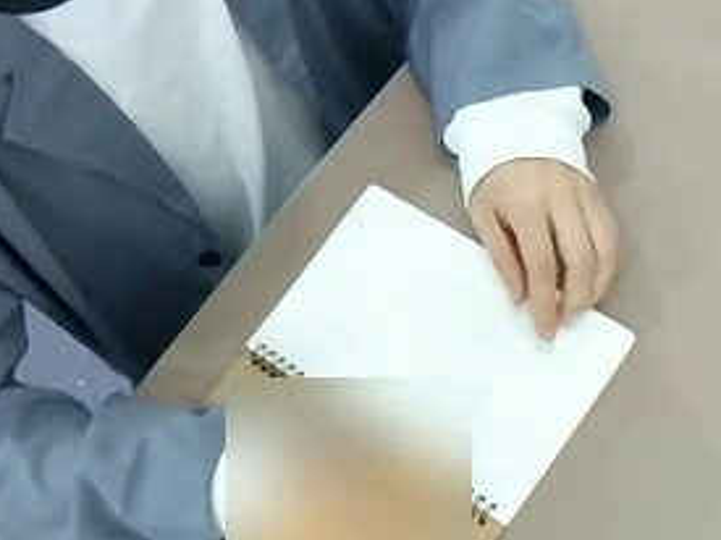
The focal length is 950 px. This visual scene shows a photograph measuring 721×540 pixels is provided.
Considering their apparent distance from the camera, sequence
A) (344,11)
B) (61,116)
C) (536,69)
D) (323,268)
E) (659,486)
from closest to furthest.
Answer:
1. (659,486)
2. (61,116)
3. (536,69)
4. (323,268)
5. (344,11)

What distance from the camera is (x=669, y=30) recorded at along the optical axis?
640 millimetres

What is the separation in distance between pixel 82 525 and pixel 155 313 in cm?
19.2

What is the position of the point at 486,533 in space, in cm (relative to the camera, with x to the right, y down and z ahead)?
(7.3, 15.2, 53.2)

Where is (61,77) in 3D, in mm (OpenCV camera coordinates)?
(-179, -118, 545)

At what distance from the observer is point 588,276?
1.738 feet

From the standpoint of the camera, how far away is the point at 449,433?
21.99 inches

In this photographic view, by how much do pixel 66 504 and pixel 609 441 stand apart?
0.333m

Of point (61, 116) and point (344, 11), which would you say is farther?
point (344, 11)

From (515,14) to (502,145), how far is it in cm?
11.0

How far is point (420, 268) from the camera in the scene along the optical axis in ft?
2.008

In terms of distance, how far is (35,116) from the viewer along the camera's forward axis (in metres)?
0.545

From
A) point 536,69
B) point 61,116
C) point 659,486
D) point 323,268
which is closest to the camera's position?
point 659,486

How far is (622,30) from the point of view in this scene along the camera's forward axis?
0.649 m

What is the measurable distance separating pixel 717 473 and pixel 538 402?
11.5 cm

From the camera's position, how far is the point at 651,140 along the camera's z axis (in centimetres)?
60.8

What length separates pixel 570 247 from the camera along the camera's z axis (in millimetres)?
530

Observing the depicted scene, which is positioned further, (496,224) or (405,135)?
(405,135)

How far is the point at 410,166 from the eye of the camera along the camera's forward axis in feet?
2.123

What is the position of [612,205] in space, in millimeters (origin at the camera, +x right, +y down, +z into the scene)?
(161, -43, 597)

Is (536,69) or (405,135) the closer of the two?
(536,69)

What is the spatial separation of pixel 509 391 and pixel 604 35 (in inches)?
10.70

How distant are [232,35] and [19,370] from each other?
4.173 feet
